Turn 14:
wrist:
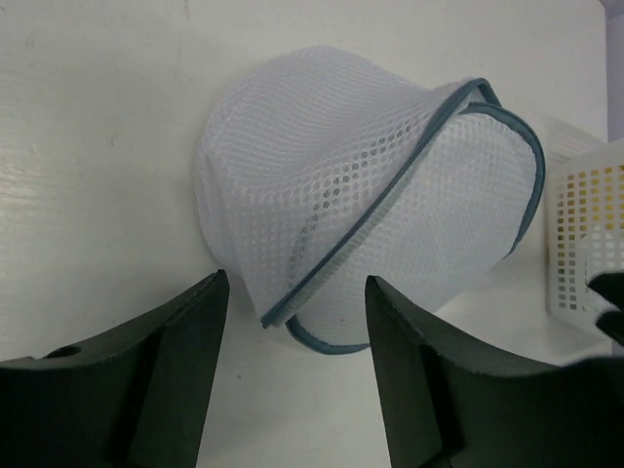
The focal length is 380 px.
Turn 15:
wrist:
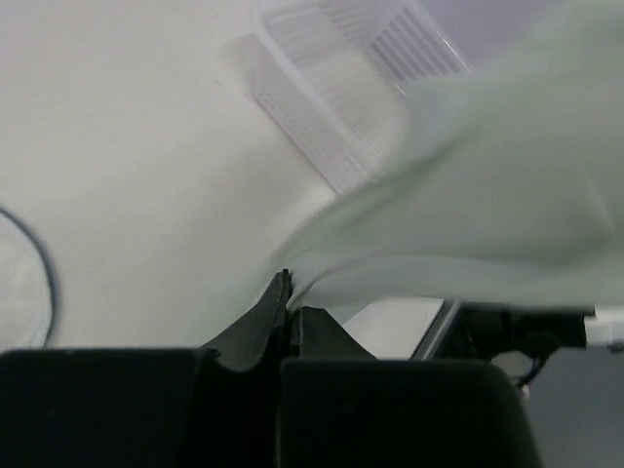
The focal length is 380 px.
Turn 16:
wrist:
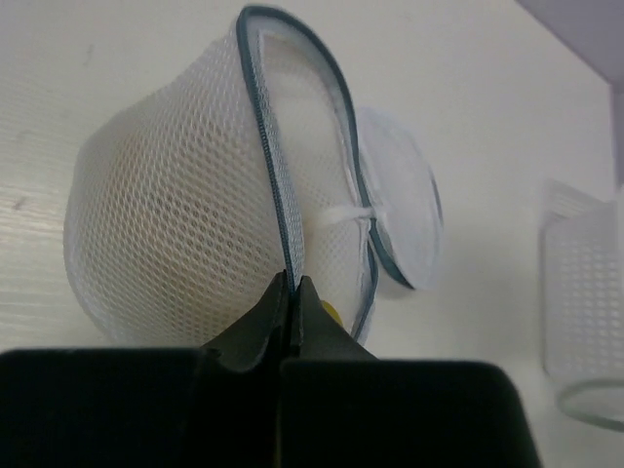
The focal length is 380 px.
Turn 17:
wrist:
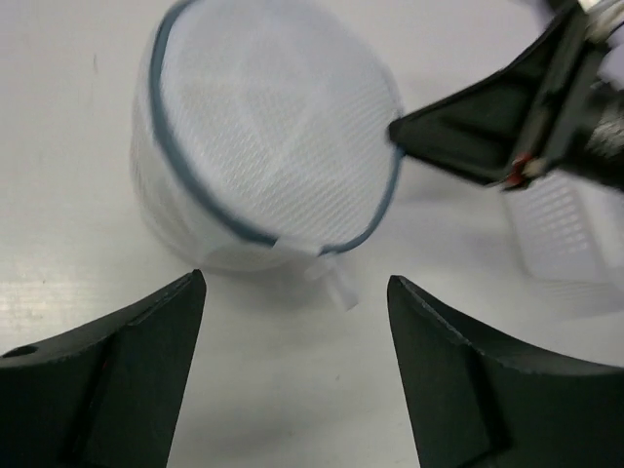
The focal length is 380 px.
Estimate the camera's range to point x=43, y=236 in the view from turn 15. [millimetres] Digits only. 310
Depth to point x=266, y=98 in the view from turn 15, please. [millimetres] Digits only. 462
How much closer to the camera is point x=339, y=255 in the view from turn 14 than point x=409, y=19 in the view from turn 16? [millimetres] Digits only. 243
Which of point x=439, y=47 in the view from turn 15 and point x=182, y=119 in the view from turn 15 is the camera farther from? point x=439, y=47 in the view from turn 15
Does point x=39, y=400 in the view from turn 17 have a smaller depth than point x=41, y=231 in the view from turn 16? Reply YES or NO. YES
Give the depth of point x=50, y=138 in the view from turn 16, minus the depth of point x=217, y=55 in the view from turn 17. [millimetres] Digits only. 41
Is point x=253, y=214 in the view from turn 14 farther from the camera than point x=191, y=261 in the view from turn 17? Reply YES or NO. NO
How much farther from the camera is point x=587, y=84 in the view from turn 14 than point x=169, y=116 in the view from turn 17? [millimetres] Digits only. 433
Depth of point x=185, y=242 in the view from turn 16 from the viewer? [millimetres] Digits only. 146
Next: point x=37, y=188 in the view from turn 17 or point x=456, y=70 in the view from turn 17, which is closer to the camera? point x=37, y=188 in the view from turn 17
